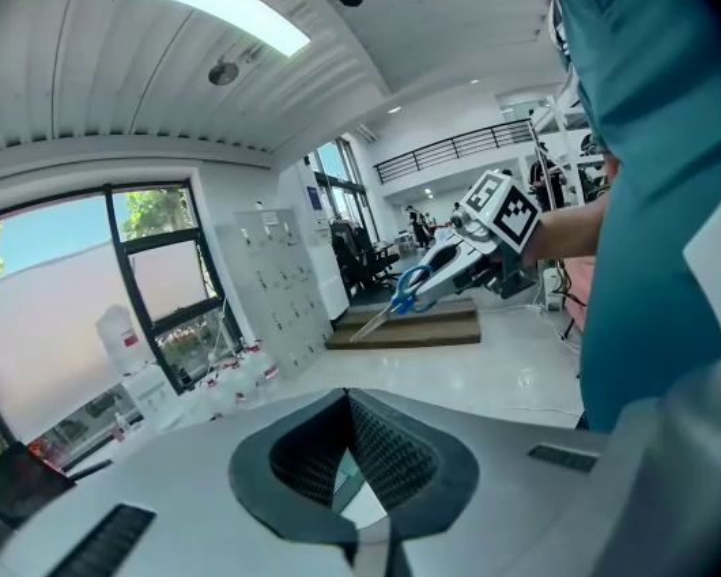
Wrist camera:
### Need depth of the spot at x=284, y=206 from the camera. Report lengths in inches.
about 127in

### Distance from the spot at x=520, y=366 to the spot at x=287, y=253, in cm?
about 270cm

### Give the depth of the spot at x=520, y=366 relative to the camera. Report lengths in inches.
about 58in

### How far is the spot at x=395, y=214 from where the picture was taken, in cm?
about 882cm

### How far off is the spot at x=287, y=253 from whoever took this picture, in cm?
about 244cm

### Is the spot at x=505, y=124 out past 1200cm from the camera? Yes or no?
no

